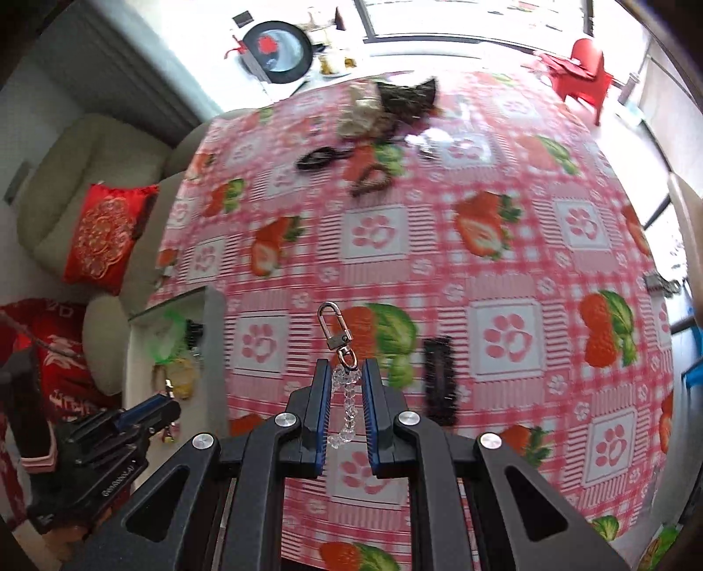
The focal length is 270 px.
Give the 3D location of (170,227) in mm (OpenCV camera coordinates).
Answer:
(-338, -141, 435)

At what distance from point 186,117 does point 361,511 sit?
132.0cm

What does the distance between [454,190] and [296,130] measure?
32.1 cm

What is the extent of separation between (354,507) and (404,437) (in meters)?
0.204

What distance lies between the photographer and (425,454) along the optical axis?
0.200 ft

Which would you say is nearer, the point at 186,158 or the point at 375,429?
the point at 375,429

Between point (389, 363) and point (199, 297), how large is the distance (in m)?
0.251

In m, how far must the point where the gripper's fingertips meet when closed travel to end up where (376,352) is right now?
0.124

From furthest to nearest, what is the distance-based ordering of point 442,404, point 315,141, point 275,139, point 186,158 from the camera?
point 186,158 → point 275,139 → point 315,141 → point 442,404

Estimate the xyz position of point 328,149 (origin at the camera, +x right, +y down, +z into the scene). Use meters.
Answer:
(-0.023, -0.222, 0.355)

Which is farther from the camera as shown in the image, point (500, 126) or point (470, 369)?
point (500, 126)

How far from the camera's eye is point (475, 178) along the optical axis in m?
0.276

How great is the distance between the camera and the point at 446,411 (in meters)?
0.205

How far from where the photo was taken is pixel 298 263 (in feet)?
1.019

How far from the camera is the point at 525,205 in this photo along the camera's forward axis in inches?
9.63

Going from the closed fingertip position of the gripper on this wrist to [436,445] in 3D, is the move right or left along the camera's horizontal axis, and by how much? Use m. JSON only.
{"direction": "right", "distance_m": 0.024}

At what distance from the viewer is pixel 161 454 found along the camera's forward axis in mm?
279

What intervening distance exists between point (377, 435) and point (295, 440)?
25 millimetres

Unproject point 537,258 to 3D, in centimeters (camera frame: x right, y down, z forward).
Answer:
(19.7, -4.2, 22.4)

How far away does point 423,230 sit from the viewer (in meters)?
0.276

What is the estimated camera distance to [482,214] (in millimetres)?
259

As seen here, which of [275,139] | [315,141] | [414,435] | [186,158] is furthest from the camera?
[186,158]

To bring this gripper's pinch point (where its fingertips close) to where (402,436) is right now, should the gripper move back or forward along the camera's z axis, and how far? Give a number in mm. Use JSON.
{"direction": "back", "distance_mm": 56}

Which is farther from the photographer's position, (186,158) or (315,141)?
(186,158)

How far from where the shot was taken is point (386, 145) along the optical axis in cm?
33.9

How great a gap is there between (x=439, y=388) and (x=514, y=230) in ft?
0.599

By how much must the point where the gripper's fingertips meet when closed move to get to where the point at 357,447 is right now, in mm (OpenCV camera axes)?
(11, 100, 95)
